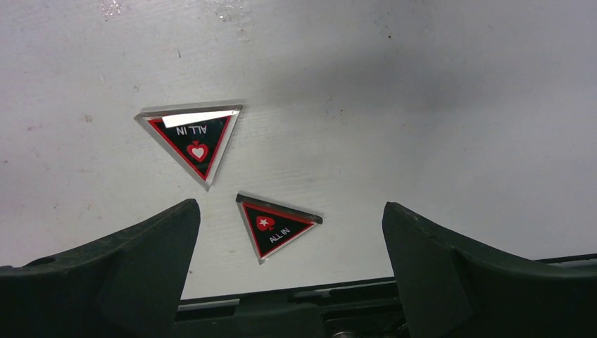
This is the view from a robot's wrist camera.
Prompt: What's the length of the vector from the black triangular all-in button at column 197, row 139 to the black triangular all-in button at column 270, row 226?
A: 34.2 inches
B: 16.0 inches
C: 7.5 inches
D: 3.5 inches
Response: D: 3.5 inches

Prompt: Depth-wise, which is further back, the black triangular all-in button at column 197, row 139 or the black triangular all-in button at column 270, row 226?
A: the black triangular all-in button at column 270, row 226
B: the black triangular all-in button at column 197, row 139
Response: A: the black triangular all-in button at column 270, row 226

